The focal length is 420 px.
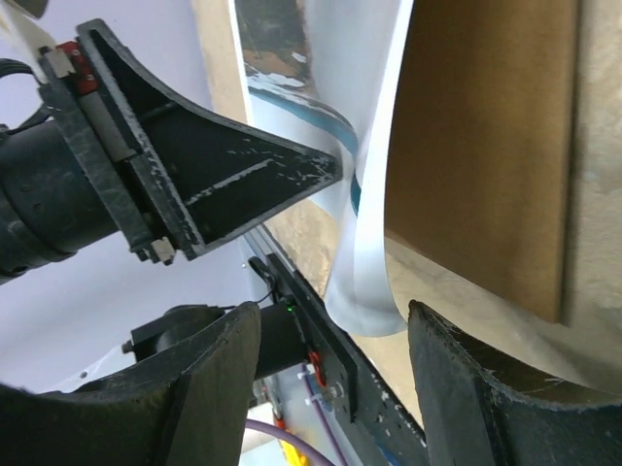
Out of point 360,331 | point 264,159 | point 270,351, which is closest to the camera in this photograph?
point 360,331

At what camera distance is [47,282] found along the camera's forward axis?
0.597 metres

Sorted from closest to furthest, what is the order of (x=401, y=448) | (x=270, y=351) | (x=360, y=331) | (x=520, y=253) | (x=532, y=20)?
(x=532, y=20), (x=520, y=253), (x=360, y=331), (x=401, y=448), (x=270, y=351)

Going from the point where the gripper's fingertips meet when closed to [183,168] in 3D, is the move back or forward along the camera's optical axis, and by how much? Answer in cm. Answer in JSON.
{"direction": "forward", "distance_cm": 4.3}

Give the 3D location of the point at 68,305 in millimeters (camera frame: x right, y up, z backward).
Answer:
(-347, -104, -621)

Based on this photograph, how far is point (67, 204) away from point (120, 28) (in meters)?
0.407

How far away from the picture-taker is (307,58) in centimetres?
22.8

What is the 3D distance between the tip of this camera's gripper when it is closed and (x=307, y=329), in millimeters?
249

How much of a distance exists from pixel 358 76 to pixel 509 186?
0.091 meters

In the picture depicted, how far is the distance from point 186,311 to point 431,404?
0.308m

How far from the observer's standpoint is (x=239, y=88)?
41.4 centimetres

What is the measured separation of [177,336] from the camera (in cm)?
35.6

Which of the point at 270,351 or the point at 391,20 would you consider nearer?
the point at 391,20

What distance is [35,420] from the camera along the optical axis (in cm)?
4.4

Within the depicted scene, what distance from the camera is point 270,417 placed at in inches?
33.87

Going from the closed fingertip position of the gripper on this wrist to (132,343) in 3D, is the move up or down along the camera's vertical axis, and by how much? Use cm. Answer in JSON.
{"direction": "down", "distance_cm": 6.4}

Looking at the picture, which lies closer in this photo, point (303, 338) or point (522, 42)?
point (522, 42)

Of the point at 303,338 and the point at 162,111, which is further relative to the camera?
the point at 303,338

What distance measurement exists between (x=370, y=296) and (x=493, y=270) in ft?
0.147

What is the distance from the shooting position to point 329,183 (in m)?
0.217

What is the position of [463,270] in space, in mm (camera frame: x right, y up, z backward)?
(57, -14, -156)

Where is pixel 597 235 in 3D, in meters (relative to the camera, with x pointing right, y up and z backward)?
(0.072, -0.001, -0.101)

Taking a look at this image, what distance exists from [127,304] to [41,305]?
0.110 m

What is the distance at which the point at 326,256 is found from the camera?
30.8 centimetres

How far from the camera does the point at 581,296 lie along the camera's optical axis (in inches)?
4.38

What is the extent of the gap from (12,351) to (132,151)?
593mm

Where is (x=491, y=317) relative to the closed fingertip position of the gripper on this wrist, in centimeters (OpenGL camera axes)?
(5.9, -0.3, -0.2)
